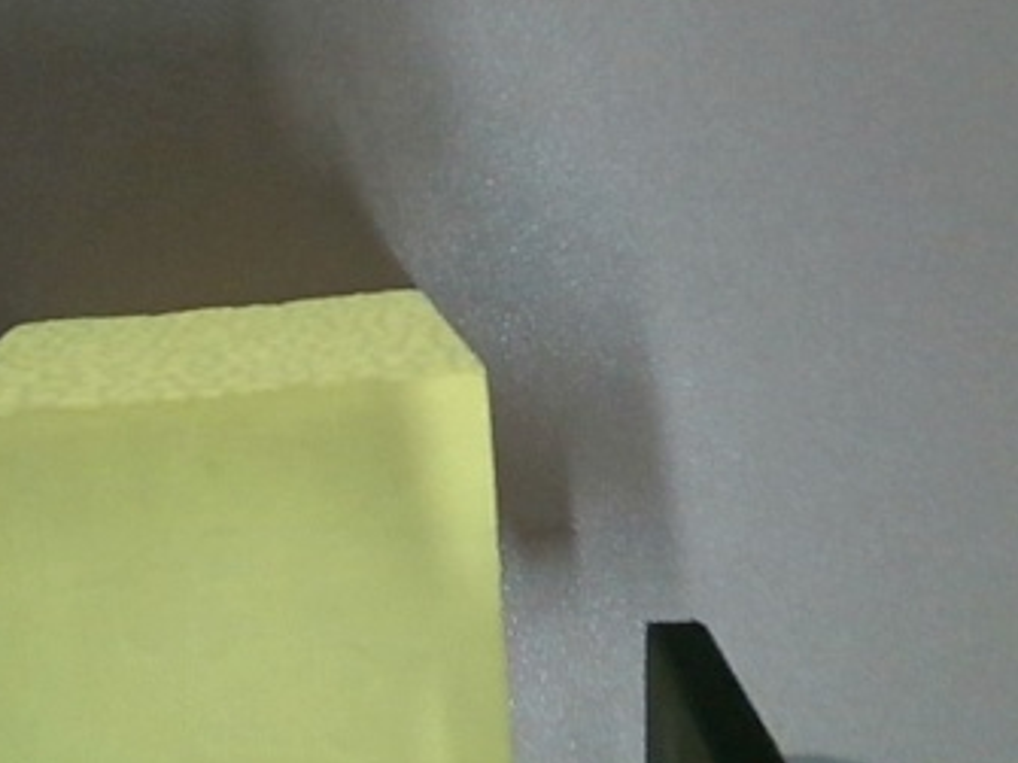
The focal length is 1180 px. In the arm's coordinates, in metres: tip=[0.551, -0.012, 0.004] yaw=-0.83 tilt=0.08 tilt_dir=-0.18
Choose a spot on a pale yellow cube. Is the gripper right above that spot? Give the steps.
Pale yellow cube: pixel (211, 633)
Where the gripper would land: (302, 655)
Offset right in the image ≈ -0.010 m
Offset up in the image ≈ 0.024 m
Image right, in the arm's axes = (cos(yaw), sin(yaw)) = (cos(-0.83), sin(-0.83)) = (0.675, -0.738)
Image up, in the arm's axes = (-sin(yaw), cos(yaw)) = (0.738, 0.675)
Move = offset right × image right + offset up × image up = -0.010 × (0.675, -0.738) + 0.024 × (0.738, 0.675) = (0.011, 0.024) m
Target = tip + move = (0.551, -0.012) + (0.011, 0.024) = (0.562, 0.012) m
Length of the move = √(0.011² + 0.024²) = 0.026 m
Lined up (within 0.02 m)? 0.026 ≥ 0.02, so no
